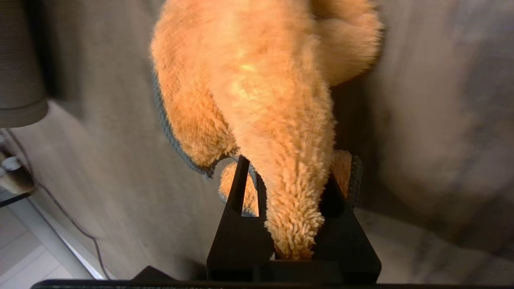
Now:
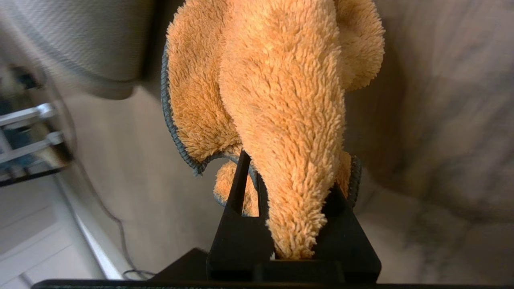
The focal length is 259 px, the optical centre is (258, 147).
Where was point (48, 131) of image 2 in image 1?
[5, 156]
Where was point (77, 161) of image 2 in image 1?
[40, 185]
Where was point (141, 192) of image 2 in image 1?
[100, 210]
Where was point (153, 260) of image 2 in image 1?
[132, 272]
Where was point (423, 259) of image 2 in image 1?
hidden
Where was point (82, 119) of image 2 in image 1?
[29, 142]
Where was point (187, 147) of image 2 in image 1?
moved
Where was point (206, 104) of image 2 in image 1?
moved
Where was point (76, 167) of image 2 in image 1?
[43, 190]
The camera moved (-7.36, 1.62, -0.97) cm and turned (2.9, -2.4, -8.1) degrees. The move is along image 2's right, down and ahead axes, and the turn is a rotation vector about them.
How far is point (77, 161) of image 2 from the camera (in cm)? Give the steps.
Match in image 1: (40, 185)
Lens distortion: small
Corrected for the turn = (40, 185) rotated by (-2.9, 2.4, 8.1) degrees = (53, 167)
Shift in x = 53 - 77 = -24 px
Pixels from centre = 53 - 258 = -205 px
Depth = (focal length · move right - pixels from centre · move ahead) / shift = (259 · (-7.36) - (-205) · (-0.97)) / (-24) = (-1906.24 - 198.85) / (-24) = -2105.09 / (-24) = 87.7 cm
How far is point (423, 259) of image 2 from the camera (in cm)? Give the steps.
Match in image 1: hidden, so can't triangulate
Estimated depth ≈ 18.4 cm
